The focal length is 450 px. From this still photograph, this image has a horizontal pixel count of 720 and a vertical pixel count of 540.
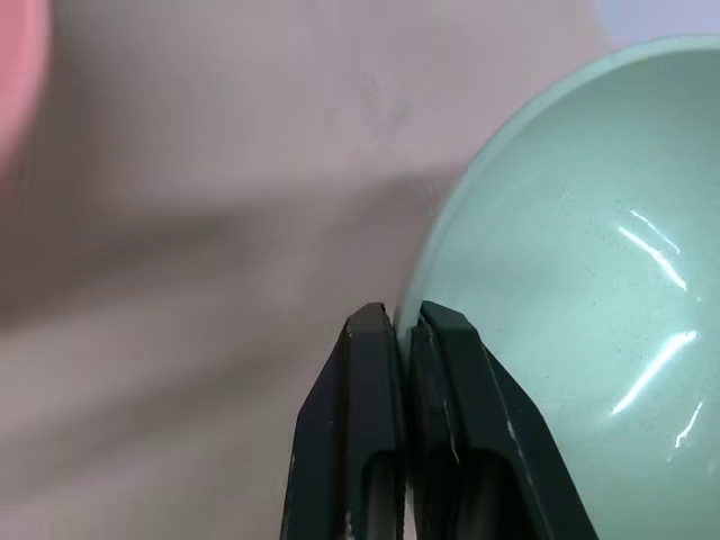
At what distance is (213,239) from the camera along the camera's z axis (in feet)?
0.48

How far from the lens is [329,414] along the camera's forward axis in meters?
0.07

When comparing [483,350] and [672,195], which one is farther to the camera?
[672,195]

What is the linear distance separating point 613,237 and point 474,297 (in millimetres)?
50

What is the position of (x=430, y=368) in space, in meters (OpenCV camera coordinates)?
(0.012, 0.016, 0.071)

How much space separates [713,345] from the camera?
138 mm

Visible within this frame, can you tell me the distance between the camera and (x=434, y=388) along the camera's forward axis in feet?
0.22

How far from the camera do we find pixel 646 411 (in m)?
0.14

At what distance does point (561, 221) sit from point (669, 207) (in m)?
0.04

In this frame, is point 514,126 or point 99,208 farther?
point 99,208

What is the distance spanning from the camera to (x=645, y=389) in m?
0.14

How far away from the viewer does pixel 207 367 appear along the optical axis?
0.436 ft

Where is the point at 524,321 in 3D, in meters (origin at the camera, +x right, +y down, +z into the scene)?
(0.048, 0.015, 0.125)

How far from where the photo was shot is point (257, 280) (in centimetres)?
14.9

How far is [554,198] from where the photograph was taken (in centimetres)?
12.0

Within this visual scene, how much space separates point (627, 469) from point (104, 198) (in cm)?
17.9

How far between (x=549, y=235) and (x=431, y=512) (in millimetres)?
84

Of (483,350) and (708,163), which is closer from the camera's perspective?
(483,350)

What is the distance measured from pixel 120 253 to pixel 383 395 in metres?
0.10

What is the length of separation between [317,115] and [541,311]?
11.1cm

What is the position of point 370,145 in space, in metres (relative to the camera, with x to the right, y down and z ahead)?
(0.007, -0.051, 0.181)
